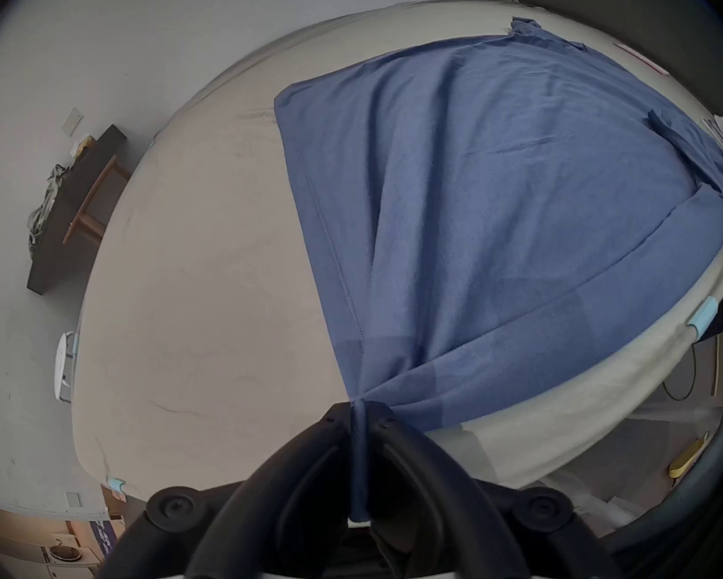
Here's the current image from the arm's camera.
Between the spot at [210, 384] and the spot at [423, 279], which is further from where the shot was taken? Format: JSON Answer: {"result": "spot at [210, 384]"}
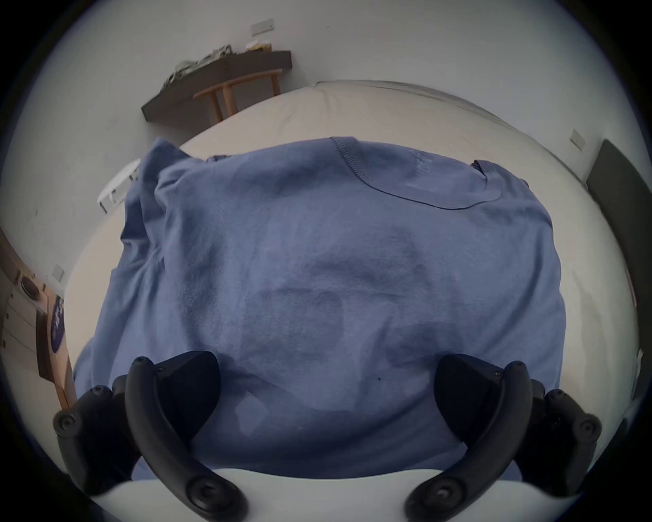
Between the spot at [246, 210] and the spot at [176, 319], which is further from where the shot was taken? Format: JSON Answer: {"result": "spot at [246, 210]"}
